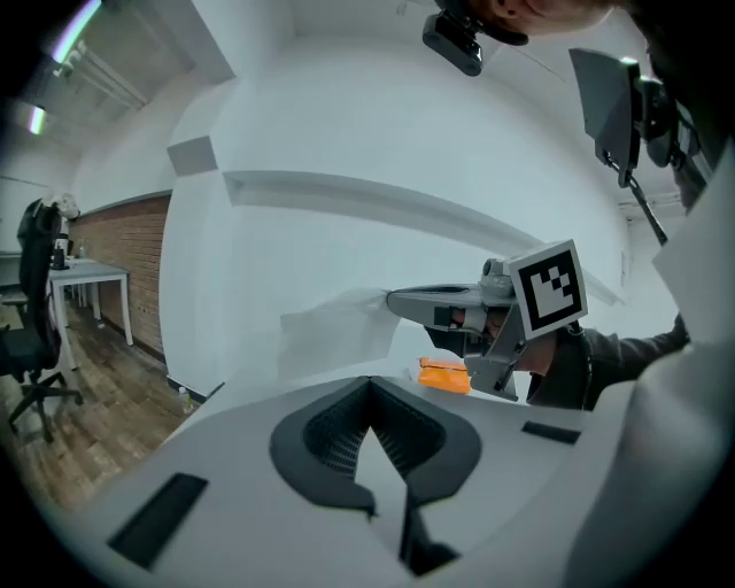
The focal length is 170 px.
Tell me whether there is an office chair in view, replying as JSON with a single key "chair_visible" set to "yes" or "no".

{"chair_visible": "yes"}

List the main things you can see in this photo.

Grippers, a square marker, an orange object, an office chair, a desk, a brick wall

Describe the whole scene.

A wide fisheye view shows a room with white walls, a section of brick and a wood-look floor. Dark gripper jaws are in the foreground, and on the right a person in dark sleeves holds another gripper device with a black-and-white square marker, which is pinching a thin, pale, translucent-looking material. An office chair and a desk stand in the background on the left.

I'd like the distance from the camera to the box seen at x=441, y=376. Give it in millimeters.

408

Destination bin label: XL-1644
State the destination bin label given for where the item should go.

The item should go to the bin labelled XL-1644.

